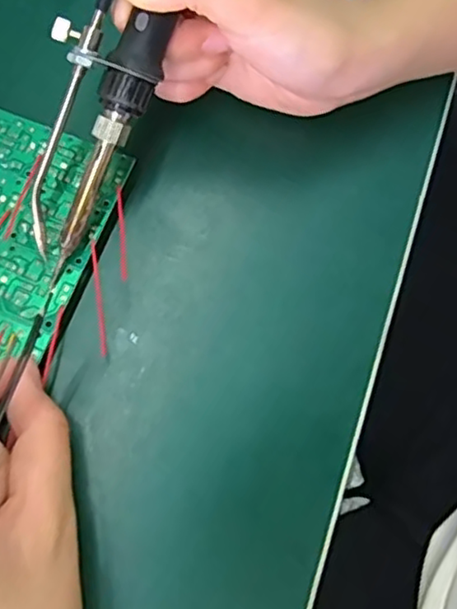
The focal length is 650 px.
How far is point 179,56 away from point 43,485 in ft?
0.50

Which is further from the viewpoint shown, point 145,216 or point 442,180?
point 442,180

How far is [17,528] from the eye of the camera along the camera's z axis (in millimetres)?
193

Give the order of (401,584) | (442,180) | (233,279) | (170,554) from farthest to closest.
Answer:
(442,180) → (401,584) → (233,279) → (170,554)

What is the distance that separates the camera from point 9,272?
0.790 ft

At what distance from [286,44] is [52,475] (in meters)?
0.16

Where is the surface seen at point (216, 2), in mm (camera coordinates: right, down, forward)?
(-3, -100, 201)

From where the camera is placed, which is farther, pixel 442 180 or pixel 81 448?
pixel 442 180

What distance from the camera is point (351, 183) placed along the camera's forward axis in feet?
0.92

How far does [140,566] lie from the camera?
236 mm

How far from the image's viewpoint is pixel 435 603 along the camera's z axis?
0.38 meters

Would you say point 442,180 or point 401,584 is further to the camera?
point 442,180

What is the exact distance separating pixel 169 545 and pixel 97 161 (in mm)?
132

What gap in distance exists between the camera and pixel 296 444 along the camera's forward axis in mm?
252

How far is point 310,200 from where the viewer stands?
0.904 ft

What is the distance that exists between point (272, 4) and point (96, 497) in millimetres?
179

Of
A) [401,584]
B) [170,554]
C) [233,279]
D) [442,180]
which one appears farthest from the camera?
[442,180]

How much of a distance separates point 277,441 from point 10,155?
0.15 m

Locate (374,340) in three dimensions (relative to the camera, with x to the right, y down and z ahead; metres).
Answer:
(0.055, 0.011, 0.266)

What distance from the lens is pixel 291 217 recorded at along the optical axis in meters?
0.27

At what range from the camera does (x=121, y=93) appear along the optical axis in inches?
8.40

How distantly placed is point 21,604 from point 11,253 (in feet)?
0.38

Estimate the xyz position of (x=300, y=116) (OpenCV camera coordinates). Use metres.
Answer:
(0.031, -0.082, 0.276)
